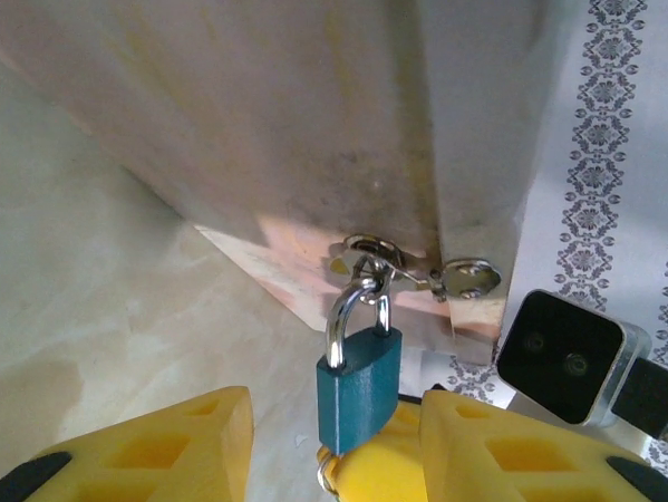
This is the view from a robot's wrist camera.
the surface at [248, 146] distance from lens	77 mm
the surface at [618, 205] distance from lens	609 mm
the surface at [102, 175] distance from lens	94 mm
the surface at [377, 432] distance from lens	118 mm
